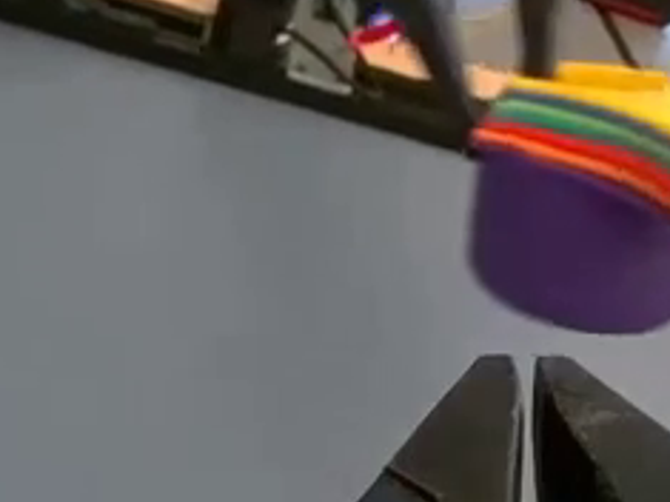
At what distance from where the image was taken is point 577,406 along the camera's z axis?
89 mm

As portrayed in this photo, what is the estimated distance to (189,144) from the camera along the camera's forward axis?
625 millimetres

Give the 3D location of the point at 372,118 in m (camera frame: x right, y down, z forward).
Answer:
(0.030, -0.102, 0.719)

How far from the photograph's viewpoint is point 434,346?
0.529m

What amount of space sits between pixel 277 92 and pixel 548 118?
1.515ft

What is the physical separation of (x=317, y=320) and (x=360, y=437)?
0.276ft

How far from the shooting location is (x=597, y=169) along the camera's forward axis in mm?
255

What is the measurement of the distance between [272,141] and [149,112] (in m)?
0.083

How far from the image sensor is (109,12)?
69.0 centimetres

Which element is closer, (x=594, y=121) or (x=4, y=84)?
(x=594, y=121)

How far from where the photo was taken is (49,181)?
21.67 inches

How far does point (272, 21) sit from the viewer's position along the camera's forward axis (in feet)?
2.297

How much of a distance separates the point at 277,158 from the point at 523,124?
38.5cm

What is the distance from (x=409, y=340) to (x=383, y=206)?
13.6cm

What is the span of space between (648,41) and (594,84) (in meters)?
3.829

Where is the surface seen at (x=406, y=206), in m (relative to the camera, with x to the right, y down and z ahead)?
(0.051, -0.031, 0.642)

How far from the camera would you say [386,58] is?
2.663 feet

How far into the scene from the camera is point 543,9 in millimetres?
278

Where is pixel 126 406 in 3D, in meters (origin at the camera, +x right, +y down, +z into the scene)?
(-0.091, 0.070, 0.433)

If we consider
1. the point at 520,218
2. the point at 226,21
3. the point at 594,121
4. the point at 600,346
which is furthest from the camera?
the point at 226,21

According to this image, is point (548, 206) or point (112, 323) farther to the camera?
point (112, 323)

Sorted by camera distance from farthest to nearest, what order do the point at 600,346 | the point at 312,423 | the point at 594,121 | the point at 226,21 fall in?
the point at 226,21, the point at 600,346, the point at 312,423, the point at 594,121

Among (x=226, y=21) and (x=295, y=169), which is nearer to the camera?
(x=295, y=169)
